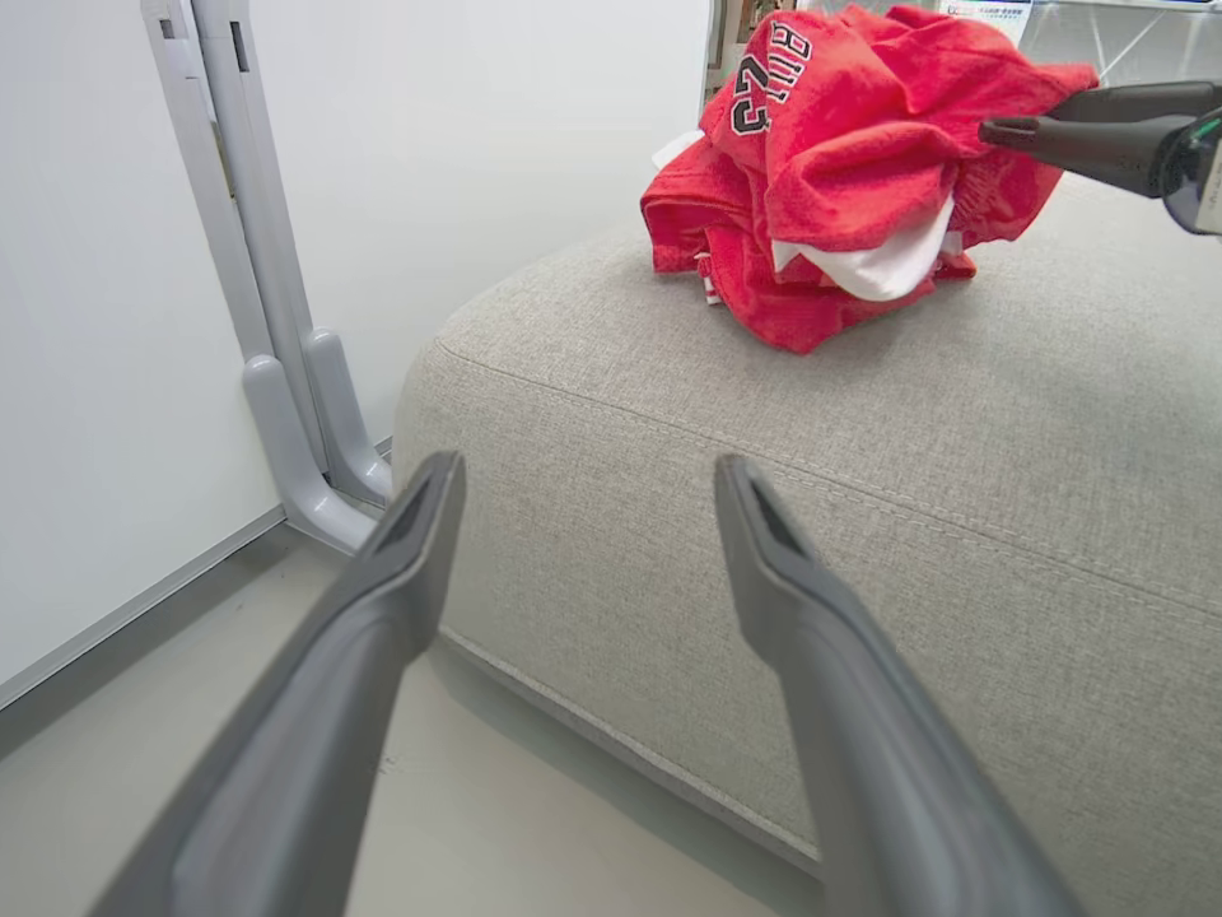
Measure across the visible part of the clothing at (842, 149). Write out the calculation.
Physical size: about 15.5 cm
Endpoints: (732, 75), (983, 243)
Size in pixels = sqrt((983 - 732)^2 + (243 - 75)^2) = 302 px
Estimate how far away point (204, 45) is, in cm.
45.3
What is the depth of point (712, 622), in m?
0.299
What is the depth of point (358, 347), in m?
0.663
